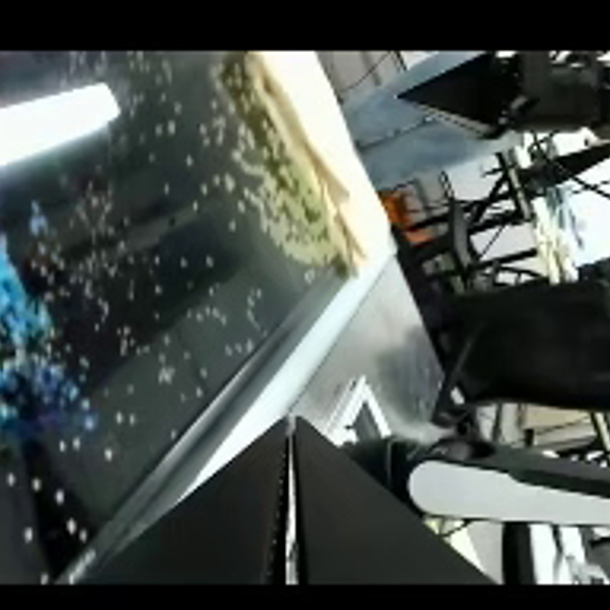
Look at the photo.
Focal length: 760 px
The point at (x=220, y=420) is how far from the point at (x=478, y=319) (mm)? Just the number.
1340
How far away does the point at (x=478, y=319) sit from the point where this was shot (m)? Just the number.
1.906
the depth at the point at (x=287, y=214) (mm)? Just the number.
905
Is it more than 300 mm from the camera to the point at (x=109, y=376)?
yep
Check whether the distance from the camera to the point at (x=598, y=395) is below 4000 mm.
yep
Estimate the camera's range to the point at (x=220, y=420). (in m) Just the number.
0.667
